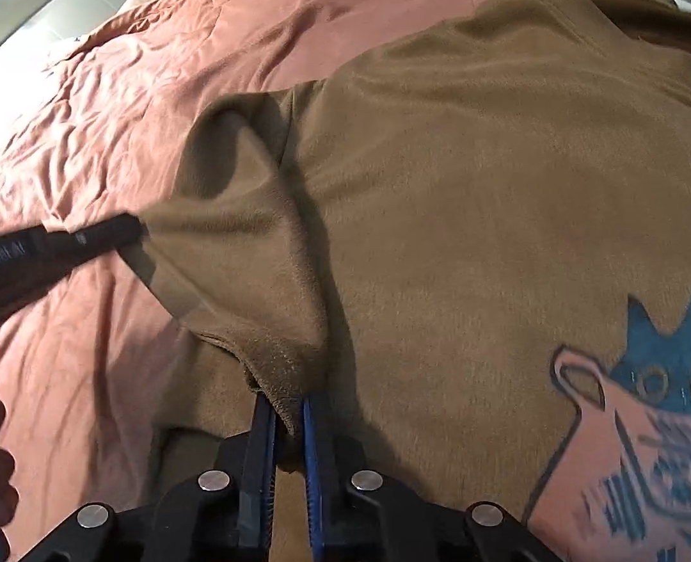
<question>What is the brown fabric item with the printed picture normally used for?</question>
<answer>It is normally worn as clothing on the upper body.</answer>
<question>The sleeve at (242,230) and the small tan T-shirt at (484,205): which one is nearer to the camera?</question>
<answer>The small tan T-shirt.</answer>
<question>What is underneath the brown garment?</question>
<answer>Wrinkled pink fabric</answer>
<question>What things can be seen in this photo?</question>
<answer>A brown top with a blue and pink print, a wrinkled pink cloth, and black gripper parts are in view.</answer>
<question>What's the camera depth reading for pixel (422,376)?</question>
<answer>12.9 centimetres.</answer>
